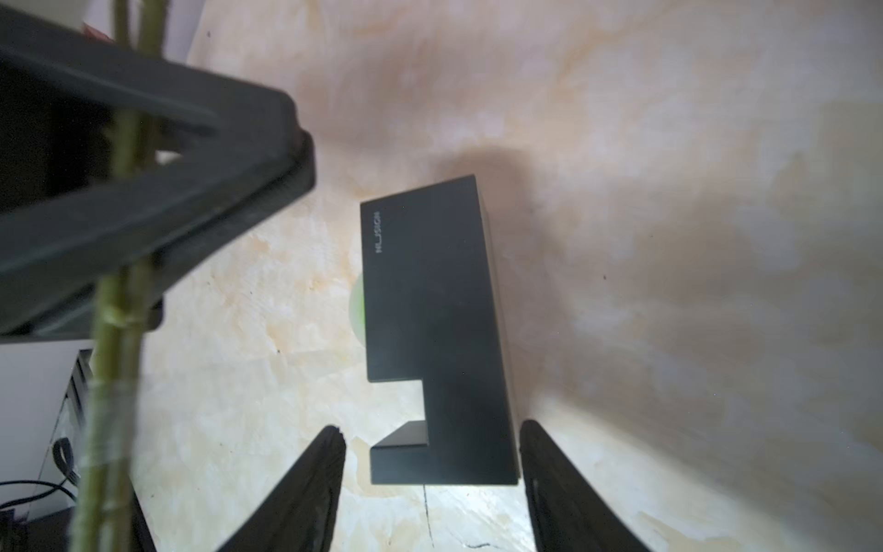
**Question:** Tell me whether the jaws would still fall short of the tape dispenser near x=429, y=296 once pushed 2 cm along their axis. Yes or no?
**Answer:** yes

